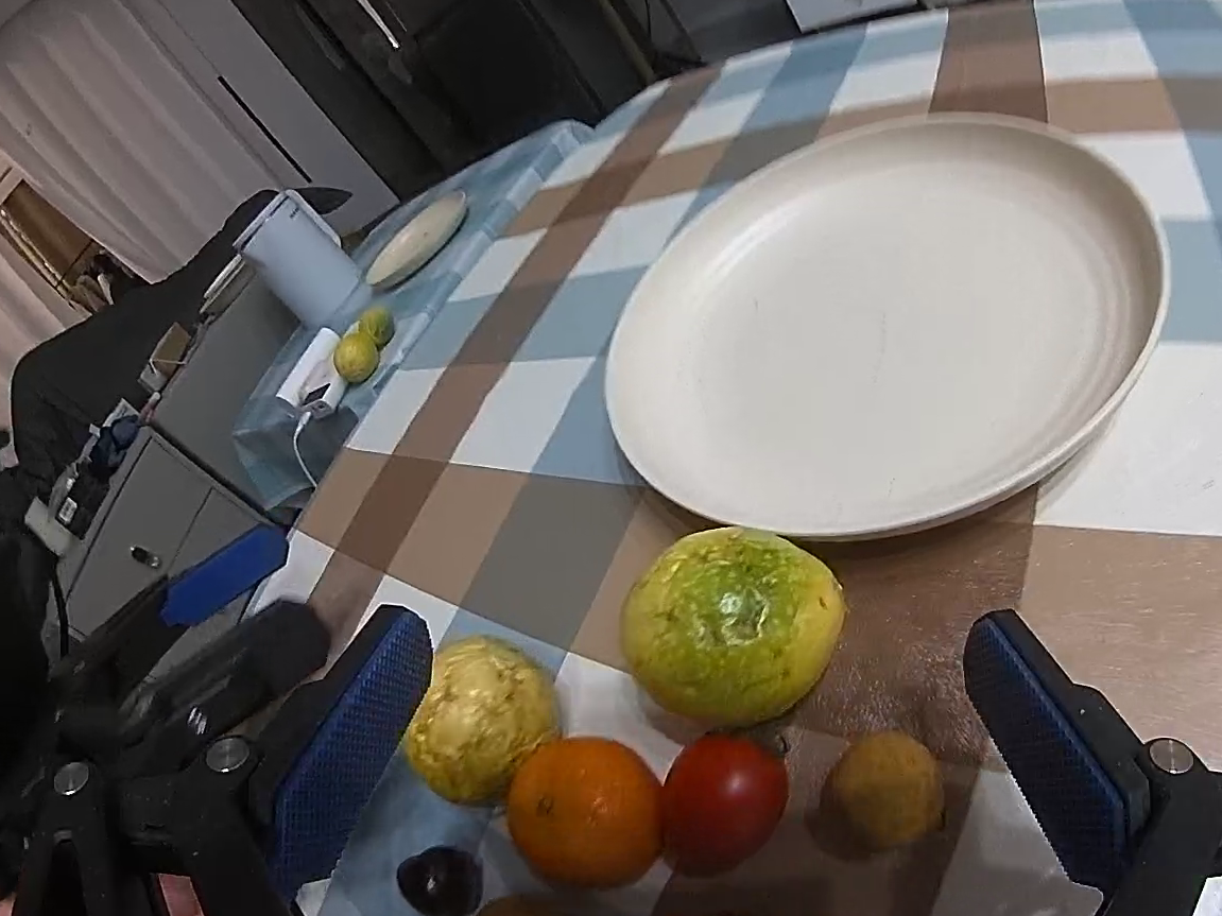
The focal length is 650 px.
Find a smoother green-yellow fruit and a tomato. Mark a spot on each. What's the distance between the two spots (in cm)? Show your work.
Smoother green-yellow fruit: at (727, 629), depth ~ 13.1 cm
Tomato: at (727, 788), depth ~ 12.7 cm
Difference across the image ~ 3.6 cm
Depth difference = 13.1 - 12.7 = 0.4 cm
Straight-line distance = sqrt(difference across the image**2 + depth difference**2) = sqrt(3.6**2 + 0.4**2) = 3.6 cm
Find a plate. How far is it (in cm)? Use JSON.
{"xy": [439, 222], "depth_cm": 87.8}
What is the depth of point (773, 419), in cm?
21.7
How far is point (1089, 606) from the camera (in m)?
0.133
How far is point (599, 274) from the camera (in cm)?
35.0
